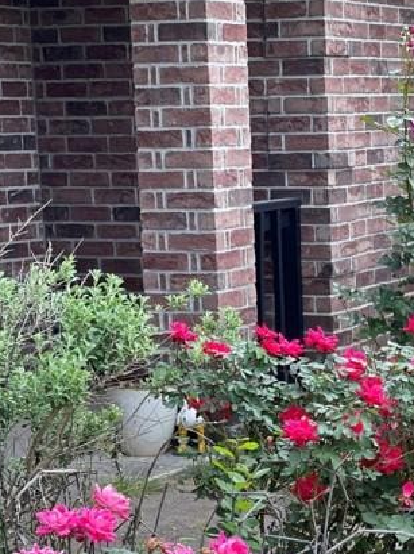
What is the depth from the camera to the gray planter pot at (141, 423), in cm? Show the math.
Edge pixels: (113, 405), (175, 405)
Real span parallel to the image plane ≈ 26.9 cm
Span in pixels = 175 - 113 = 62 px
Focal length ≈ 1470 px
Distance from the camera = focal length * real span / span in pixels = 1470 * 26.9 / 62 = 637.8 cm
